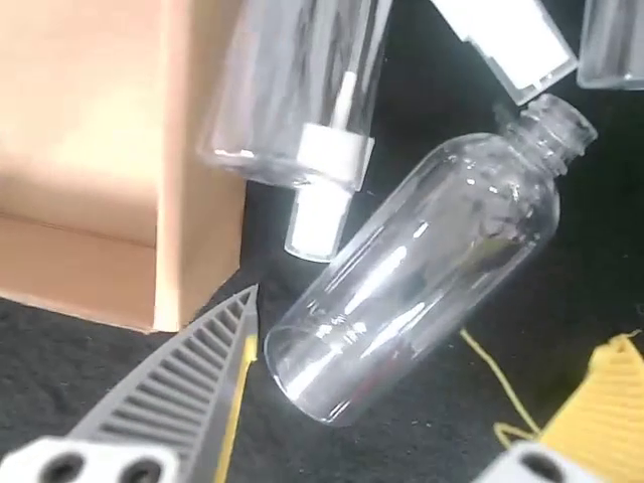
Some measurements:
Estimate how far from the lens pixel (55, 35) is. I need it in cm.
Maybe 18.7 cm.
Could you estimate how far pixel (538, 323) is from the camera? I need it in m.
Maybe 0.161 m.
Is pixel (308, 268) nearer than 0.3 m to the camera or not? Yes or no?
Yes
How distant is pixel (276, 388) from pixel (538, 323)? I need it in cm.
About 10.6 cm.
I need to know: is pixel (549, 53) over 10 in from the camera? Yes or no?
No
